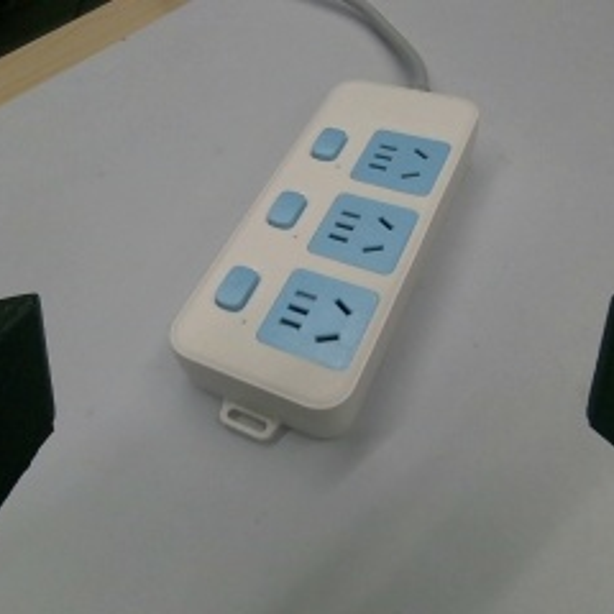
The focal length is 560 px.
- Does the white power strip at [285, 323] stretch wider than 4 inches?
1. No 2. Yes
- 1.
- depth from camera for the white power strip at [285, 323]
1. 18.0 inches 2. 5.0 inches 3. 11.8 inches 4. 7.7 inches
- 4.
